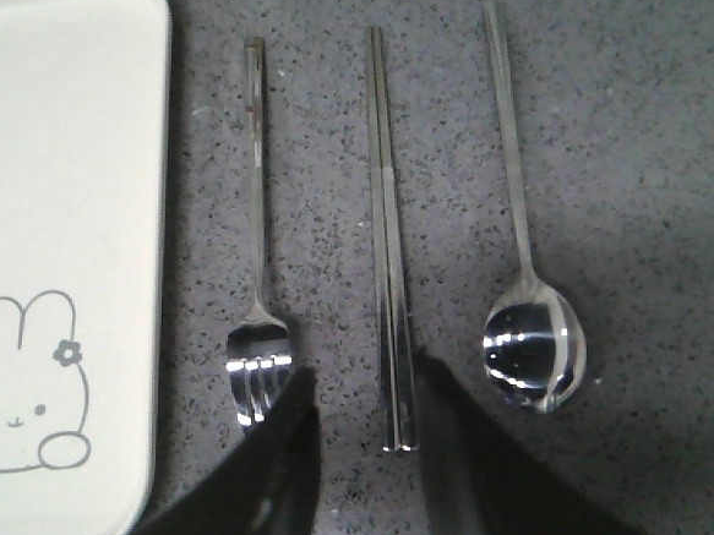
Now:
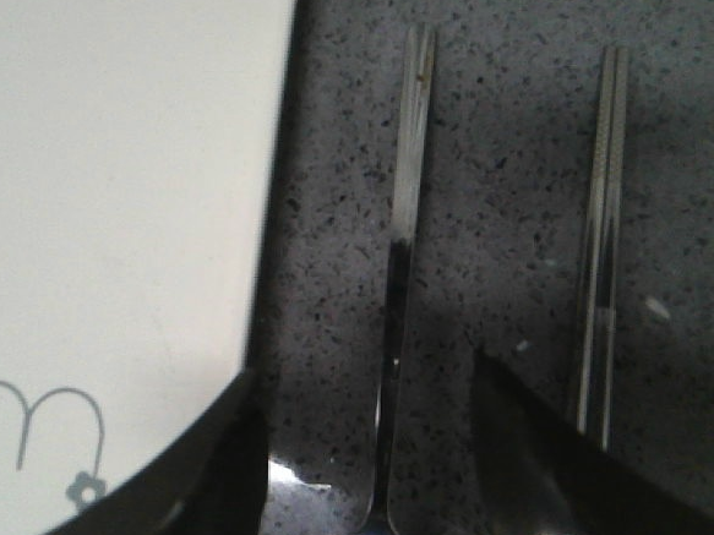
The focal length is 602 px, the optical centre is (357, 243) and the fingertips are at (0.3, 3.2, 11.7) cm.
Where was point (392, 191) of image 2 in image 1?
[248, 133]
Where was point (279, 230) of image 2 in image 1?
[179, 170]
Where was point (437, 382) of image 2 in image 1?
[293, 237]
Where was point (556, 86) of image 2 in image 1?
[341, 55]
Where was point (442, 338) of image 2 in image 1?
[293, 211]
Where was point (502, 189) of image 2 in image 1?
[317, 118]
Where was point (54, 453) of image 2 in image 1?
[43, 333]
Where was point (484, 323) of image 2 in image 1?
[318, 197]
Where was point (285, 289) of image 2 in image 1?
[188, 204]
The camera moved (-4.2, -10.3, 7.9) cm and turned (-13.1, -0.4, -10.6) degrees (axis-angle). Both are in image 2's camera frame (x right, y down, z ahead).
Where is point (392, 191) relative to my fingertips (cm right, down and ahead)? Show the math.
Match in image 1: (248, 133)
Lens distortion: small
Without the rotation = (248, 133) rotated by (13.1, 0.4, 10.6) degrees = (281, -37)
Parallax in y = -37 - 191 = -228 px
Pixels from centre = -37 - 243 = -280 px
Depth = (focal length * move down - pixels from centre * move ahead) / parallax = (602 * (-10.3) - (-280) * 7.9) / (-228) = (-6200.6 - (-2212)) / (-228) = -3988.6 / (-228) = 17.5 cm
Right of the camera = (x - centre x) * depth / focal length = (392 - 357) * 17.5 / 602 = 1.0 cm
Down from the camera = (y - centre y) * depth / focal length = (191 - 243) * 17.5 / 602 = -1.5 cm
Offset = (right, down, depth) - fingertips = (1.0, -1.5, 17.5) - (0.3, 3.2, 11.7) = (0.7, -4.7, 5.8) cm
Would the fingertips close on that exact spot? no
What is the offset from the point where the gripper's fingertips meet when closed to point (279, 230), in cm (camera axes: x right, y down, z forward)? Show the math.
Match in image 1: (179, 170)
Lens distortion: small
Without the rotation = (179, 170) rotated by (13.1, 0.4, 10.6) degrees = (203, -9)
Parallax in y = -9 - 230 = -239 px
Pixels from centre = -9 - 243 = -252 px
Depth = (focal length * move down - pixels from centre * move ahead) / parallax = (602 * (-10.3) - (-252) * 7.9) / (-239) = (-6200.6 - (-1990.8)) / (-239) = -4209.8 / (-239) = 17.6 cm
Right of the camera = (x - centre x) * depth / focal length = (279 - 357) * 17.6 / 602 = -2.3 cm
Down from the camera = (y - centre y) * depth / focal length = (230 - 243) * 17.6 / 602 = -0.4 cm
Offset = (right, down, depth) - fingertips = (-2.3, -0.4, 17.6) - (0.3, 3.2, 11.7) = (-2.6, -3.6, 5.9) cm
Would the fingertips close on that exact spot? no
